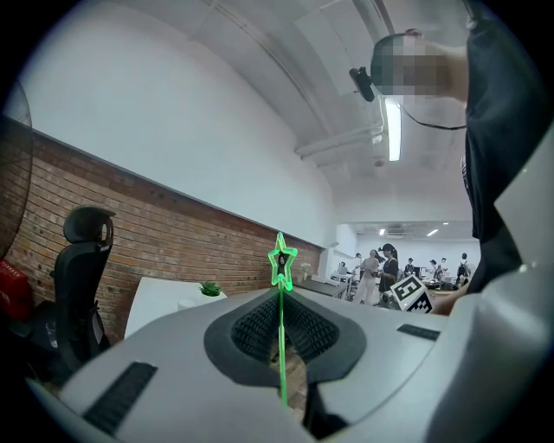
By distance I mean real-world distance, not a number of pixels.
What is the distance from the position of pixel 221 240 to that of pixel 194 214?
36.1 centimetres

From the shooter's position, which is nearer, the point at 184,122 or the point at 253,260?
the point at 184,122

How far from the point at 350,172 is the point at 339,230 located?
4.953 ft

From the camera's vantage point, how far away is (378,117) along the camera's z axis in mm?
1133

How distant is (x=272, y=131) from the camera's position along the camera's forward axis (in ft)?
5.276

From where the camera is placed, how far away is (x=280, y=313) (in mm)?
98

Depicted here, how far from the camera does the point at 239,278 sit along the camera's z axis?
4.435ft

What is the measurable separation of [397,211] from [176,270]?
3826 mm

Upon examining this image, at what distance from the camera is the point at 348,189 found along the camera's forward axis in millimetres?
3215

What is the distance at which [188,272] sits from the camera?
0.945 metres

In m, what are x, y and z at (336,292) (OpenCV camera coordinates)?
(0.760, 0.937, 1.526)

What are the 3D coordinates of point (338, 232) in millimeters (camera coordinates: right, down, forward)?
(1468, 251, 3072)

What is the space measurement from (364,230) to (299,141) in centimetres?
611.8

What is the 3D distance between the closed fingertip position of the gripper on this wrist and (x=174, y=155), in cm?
116.2

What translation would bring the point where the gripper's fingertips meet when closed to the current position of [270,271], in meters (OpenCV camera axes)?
(-0.123, 0.627, 1.632)

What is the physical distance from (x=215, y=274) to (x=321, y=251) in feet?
8.524

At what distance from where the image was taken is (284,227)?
1.771 metres

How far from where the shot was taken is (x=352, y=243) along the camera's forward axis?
591.8 centimetres

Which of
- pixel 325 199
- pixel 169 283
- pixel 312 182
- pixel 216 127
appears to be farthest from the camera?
pixel 325 199

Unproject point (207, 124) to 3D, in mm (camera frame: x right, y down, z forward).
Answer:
(-644, -887, 927)

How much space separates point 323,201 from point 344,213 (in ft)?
2.222

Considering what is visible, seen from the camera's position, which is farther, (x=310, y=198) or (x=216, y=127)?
(x=310, y=198)

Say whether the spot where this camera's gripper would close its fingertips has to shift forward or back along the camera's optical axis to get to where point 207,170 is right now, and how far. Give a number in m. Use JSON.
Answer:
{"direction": "forward", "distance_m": 0.864}

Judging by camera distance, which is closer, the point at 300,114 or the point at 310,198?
the point at 300,114

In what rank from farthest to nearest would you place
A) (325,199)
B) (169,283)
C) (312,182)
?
(325,199) → (312,182) → (169,283)

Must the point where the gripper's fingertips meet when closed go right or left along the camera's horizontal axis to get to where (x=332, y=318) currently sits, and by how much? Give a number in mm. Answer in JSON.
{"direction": "right", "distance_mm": 23}

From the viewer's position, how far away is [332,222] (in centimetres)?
315.6
